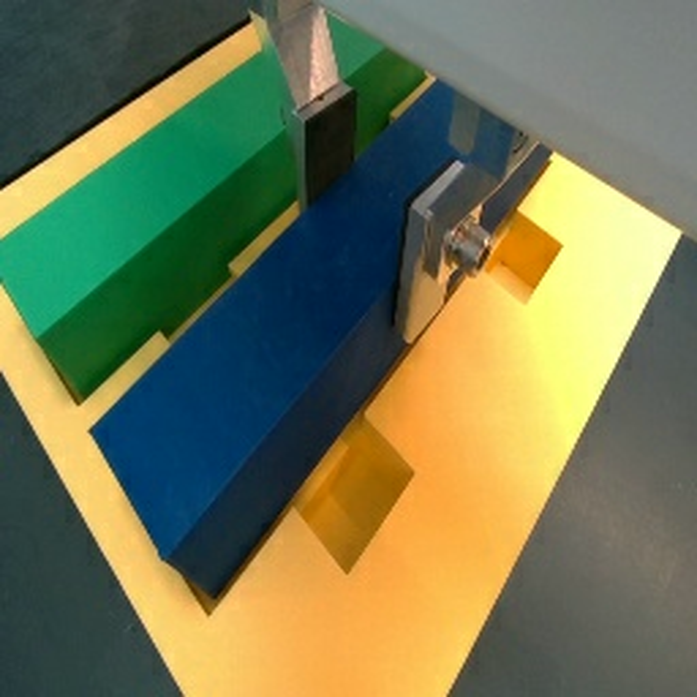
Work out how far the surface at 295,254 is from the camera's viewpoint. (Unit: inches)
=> approximately 5.1 in
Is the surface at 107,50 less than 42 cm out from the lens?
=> yes
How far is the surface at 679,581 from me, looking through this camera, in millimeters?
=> approximately 176 mm
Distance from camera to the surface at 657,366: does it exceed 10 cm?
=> yes
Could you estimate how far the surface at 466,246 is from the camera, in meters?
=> approximately 0.104 m
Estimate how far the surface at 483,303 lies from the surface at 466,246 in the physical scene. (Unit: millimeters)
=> approximately 67 mm
